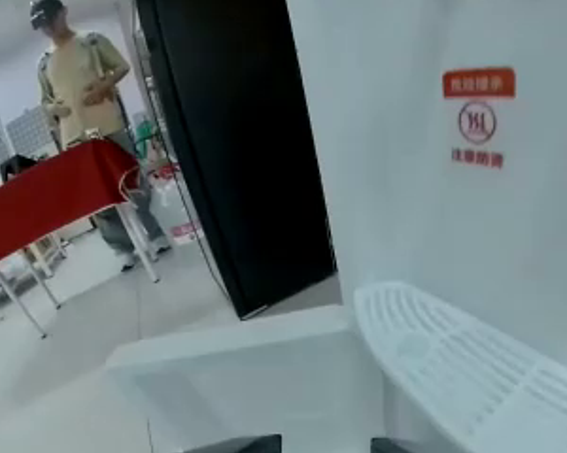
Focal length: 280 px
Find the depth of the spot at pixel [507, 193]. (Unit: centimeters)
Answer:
10.0 cm
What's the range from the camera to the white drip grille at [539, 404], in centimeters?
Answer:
7.6 cm
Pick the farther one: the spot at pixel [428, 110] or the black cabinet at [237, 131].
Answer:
the black cabinet at [237, 131]
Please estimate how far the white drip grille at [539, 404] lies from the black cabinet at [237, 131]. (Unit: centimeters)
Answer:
84.6 cm
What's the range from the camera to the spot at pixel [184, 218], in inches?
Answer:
54.2 in
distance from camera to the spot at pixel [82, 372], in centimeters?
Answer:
90.7 cm
